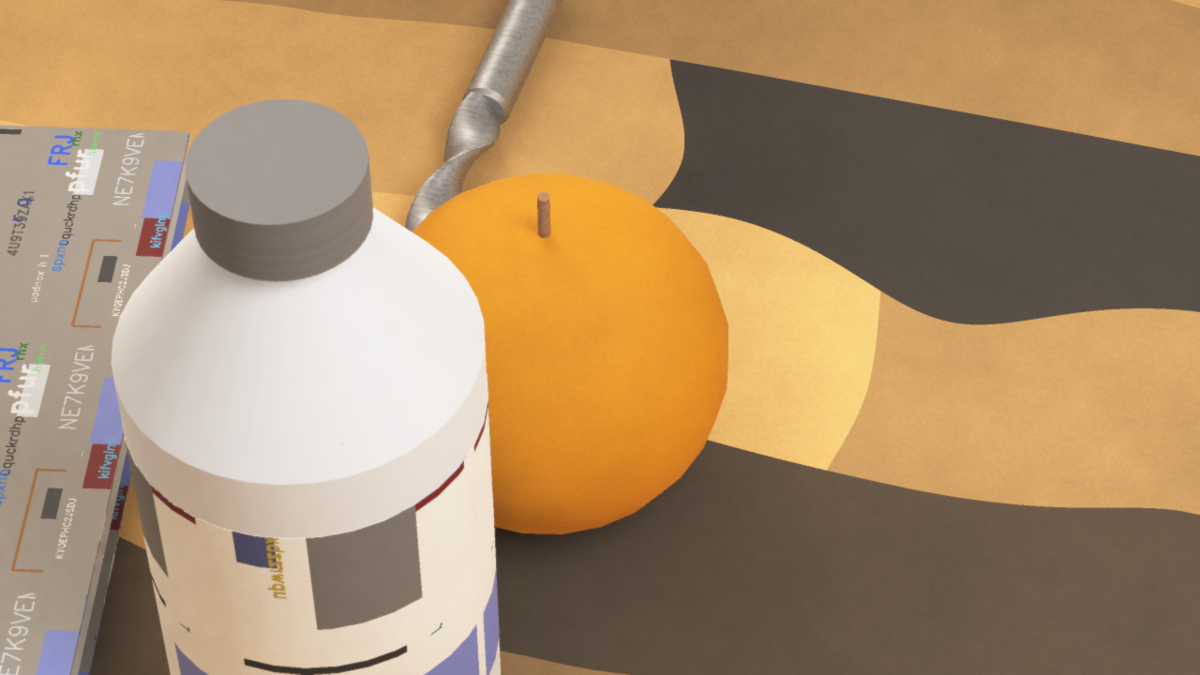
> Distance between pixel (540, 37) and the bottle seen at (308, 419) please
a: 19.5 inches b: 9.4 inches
b
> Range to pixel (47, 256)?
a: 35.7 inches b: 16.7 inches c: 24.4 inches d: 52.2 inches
c
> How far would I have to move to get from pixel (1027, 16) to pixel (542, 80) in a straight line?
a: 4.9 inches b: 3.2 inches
a
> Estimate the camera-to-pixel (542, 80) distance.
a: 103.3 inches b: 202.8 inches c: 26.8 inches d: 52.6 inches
c
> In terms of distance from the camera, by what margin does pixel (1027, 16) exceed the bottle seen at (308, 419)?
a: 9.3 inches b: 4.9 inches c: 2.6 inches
a
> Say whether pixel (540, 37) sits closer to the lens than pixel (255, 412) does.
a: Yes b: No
b
